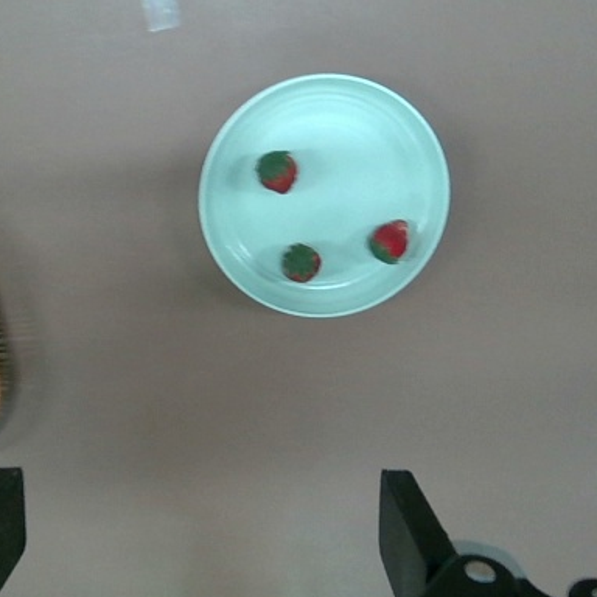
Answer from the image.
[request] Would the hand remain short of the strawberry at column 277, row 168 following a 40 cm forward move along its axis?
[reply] no
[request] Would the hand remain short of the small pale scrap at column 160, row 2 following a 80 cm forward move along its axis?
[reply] no
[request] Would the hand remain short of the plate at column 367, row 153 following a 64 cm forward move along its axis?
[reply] no
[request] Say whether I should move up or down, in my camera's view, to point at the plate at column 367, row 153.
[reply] up
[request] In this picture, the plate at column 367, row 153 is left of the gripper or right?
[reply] right
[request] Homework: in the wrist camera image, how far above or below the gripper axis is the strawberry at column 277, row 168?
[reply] up 10.1 cm
